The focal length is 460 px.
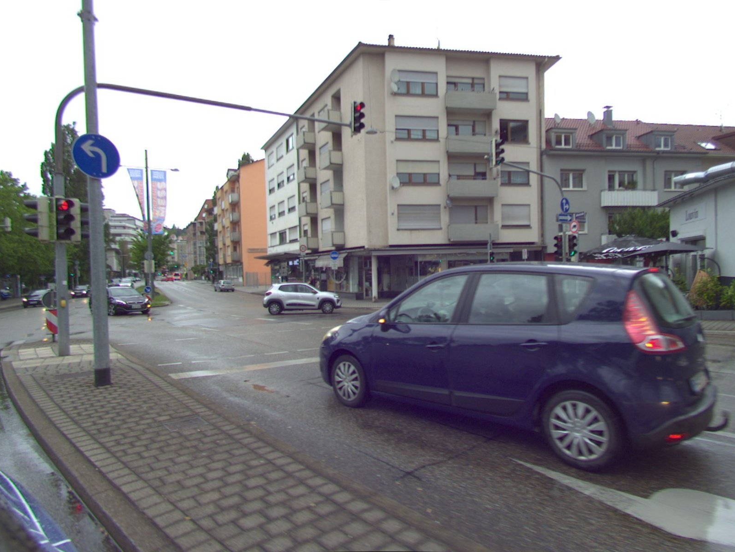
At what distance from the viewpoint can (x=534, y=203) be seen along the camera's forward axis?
31344mm

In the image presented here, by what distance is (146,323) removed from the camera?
19938mm

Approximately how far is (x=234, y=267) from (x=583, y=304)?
75837mm

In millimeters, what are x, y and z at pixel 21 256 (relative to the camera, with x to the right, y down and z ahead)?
(-35049, -1917, 48019)

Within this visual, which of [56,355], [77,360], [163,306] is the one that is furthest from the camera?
[163,306]

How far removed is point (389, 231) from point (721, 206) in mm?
18441

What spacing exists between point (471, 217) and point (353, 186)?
838 centimetres

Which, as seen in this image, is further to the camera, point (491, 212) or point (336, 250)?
point (336, 250)

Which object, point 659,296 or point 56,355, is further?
point 56,355

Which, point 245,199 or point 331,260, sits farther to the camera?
point 245,199

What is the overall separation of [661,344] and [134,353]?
1023 cm

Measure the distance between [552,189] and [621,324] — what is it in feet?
102

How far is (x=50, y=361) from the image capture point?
8942mm

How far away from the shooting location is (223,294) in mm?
56565

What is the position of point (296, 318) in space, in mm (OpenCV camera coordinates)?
(-3220, 1875, 21204)

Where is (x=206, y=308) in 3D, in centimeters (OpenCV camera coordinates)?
(-1015, 200, 2956)

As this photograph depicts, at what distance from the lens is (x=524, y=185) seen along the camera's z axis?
102ft

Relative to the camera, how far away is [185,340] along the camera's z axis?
12.7 metres

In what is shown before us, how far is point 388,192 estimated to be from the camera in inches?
1177

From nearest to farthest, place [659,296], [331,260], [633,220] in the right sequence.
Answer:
1. [659,296]
2. [633,220]
3. [331,260]

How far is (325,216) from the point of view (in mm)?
37000

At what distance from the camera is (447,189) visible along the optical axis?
30.5 meters

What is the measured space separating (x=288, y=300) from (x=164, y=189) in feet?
71.8
